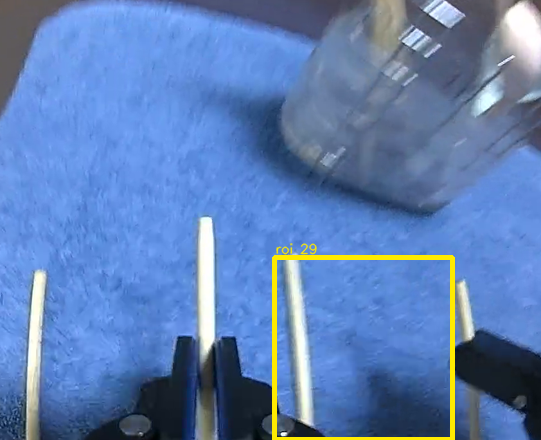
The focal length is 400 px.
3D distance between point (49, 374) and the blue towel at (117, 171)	4 inches.
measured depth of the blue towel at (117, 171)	8 inches.
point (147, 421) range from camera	3 inches.
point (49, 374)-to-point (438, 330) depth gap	3 inches.
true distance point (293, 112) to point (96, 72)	5 inches.
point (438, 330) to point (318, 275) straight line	4 inches.
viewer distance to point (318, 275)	8 inches.
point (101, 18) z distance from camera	10 inches.
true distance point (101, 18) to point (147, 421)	12 inches.
